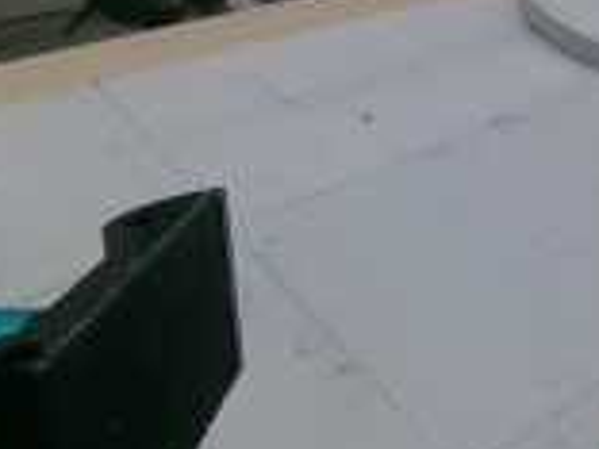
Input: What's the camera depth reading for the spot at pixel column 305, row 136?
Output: Maybe 13.3 in.
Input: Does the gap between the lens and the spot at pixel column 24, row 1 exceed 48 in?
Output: yes
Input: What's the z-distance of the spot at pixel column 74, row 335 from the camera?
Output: It's about 2.9 in away.
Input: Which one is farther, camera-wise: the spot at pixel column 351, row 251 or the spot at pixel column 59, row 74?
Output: the spot at pixel column 59, row 74
